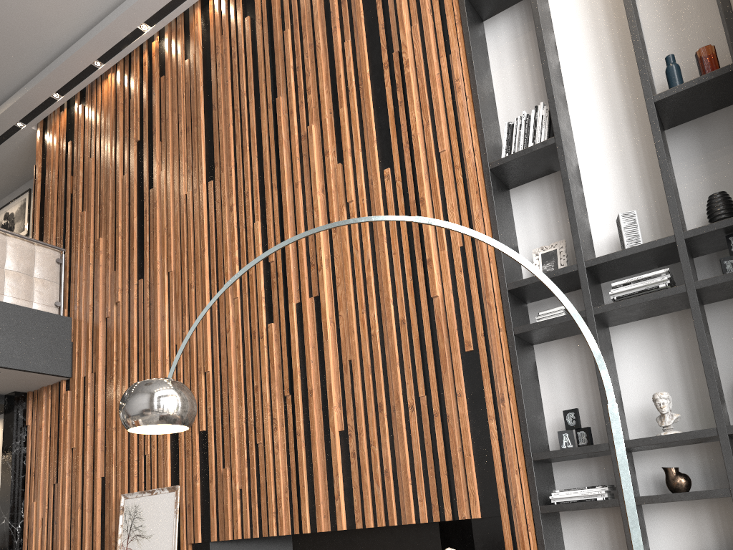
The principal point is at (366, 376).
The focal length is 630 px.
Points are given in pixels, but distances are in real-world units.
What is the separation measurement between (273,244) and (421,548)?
8.03 feet

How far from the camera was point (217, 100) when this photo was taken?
17.6ft

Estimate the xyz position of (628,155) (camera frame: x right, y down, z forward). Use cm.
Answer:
(159, -135, 381)

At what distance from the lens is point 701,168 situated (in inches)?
140

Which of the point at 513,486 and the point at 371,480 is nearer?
the point at 513,486

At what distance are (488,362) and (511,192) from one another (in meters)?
1.34

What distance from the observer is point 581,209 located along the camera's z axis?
3764 millimetres

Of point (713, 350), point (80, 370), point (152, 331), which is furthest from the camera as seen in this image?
point (80, 370)

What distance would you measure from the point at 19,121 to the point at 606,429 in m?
7.08

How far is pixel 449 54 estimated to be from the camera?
13.3 feet

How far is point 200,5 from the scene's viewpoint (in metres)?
5.72

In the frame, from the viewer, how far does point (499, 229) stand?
3.87 m

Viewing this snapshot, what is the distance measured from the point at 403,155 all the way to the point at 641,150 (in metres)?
1.47

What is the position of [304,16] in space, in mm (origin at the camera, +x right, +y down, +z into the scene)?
(-483, -2814, 4887)

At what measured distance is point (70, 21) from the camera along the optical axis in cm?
601

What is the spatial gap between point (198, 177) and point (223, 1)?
1593 millimetres

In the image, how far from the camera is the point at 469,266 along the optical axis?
374cm

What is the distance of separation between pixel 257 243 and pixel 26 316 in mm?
2525

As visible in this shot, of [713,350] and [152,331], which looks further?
[152,331]

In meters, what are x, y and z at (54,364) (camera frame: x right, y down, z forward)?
(-2.93, -0.11, 5.88)

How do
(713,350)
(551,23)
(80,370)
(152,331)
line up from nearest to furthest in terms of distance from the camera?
(713,350) < (551,23) < (152,331) < (80,370)

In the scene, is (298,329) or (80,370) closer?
(298,329)

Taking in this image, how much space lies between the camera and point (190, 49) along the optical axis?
5.71m
